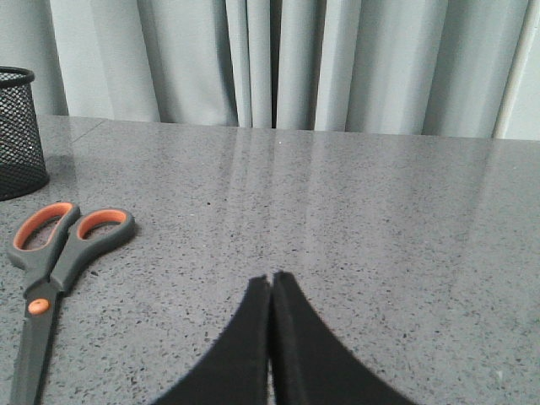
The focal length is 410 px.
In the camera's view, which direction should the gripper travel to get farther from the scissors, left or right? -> right
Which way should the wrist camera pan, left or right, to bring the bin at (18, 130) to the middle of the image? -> left
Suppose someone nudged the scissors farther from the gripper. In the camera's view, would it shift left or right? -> left
